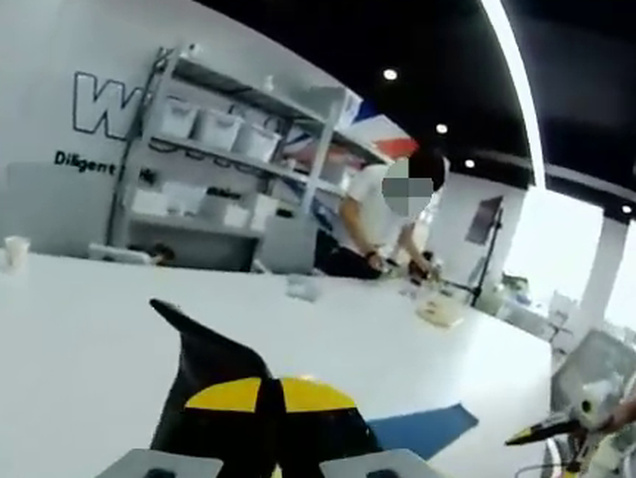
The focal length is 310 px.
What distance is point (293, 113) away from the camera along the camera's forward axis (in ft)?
8.913

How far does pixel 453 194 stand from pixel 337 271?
15.606ft

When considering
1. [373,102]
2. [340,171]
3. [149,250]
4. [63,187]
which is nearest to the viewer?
[63,187]

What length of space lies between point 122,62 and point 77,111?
20.92 inches

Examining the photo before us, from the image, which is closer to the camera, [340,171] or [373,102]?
[340,171]

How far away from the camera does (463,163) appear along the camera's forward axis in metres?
5.667

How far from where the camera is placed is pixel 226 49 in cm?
240.3

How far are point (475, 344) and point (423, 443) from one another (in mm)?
818

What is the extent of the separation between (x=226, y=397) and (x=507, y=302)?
3.680m

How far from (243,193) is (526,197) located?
5.034m

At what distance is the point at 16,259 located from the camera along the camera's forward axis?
1.557 feet

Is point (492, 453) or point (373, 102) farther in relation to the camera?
point (373, 102)

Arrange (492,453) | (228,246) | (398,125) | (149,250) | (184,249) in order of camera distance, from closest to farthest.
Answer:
(492,453), (149,250), (184,249), (228,246), (398,125)

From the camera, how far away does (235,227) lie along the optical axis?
238.7cm

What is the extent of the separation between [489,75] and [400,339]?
3.316 m

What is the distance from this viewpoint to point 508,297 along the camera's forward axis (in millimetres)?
3087

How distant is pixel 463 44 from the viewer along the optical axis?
8.064ft

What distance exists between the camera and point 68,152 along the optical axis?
5.636 feet

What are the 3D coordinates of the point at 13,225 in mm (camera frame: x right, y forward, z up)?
(-891, 592, 37)

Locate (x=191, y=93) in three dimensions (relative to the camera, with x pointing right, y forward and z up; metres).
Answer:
(-1.045, 2.294, 1.249)

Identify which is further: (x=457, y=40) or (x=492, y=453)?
(x=457, y=40)

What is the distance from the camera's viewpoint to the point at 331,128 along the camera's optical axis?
104.75 inches

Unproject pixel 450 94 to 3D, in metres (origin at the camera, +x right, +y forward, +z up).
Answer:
(1.826, 3.602, 1.891)
